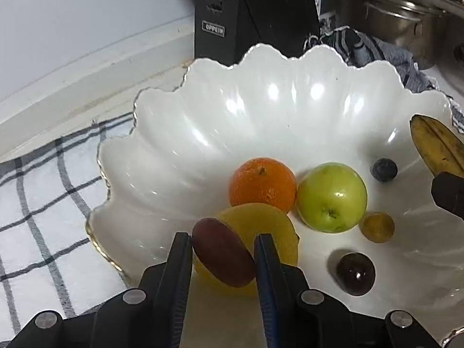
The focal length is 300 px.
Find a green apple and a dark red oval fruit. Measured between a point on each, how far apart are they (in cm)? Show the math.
Green apple: pixel (332, 197), depth ≈ 17.7 cm
Dark red oval fruit: pixel (224, 259), depth ≈ 11.3 cm
Offset in the image plane ≈ 7.1 cm
Depth offset = 17.7 - 11.3 = 6.4 cm
Distance = sqrt(offset in the image plane^2 + depth offset^2) = sqrt(7.1^2 + 6.4^2) = 9.6 cm
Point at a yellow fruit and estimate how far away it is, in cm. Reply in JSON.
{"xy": [277, 225], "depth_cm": 15.5}
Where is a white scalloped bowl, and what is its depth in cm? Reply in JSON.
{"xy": [274, 109], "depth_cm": 27.6}
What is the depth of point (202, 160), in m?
0.256
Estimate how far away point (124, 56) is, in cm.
35.1
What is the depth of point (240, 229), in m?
0.153
